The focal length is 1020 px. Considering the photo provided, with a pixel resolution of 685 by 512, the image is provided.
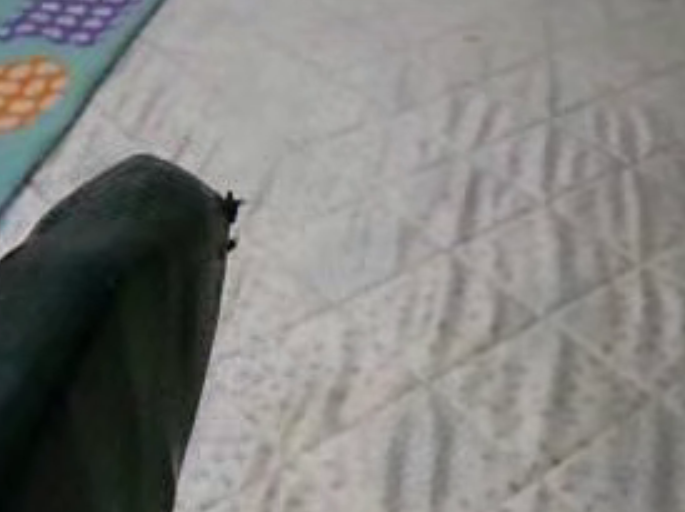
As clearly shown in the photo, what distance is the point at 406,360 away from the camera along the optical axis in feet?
2.156

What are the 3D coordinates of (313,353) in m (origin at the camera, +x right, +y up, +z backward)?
(-0.016, -0.062, -0.671)

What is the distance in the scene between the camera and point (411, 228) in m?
0.768

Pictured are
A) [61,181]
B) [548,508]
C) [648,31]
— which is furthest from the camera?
[648,31]

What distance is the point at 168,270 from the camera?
85mm

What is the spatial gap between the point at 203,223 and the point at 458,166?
74.8 cm

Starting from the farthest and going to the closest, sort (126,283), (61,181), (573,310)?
(61,181), (573,310), (126,283)

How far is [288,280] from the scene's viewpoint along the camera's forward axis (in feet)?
2.399

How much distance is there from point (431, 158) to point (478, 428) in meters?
0.296

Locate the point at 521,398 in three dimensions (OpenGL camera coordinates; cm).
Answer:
(10.9, -8.7, -62.3)

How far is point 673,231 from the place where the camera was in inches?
29.30

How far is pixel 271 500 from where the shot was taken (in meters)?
0.582

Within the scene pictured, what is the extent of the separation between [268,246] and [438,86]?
0.883 ft

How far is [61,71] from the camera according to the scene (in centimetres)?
99.5

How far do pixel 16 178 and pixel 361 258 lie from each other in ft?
0.987

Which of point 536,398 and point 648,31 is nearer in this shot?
point 536,398

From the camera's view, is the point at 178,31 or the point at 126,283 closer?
the point at 126,283

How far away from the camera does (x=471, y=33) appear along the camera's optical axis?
1022 mm

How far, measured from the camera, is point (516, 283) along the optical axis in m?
0.709

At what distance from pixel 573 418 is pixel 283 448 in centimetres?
17.0

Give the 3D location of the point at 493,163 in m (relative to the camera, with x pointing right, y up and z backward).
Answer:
(0.124, 0.075, -0.829)

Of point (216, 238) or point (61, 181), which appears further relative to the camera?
point (61, 181)

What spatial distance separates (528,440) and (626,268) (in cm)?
17.7
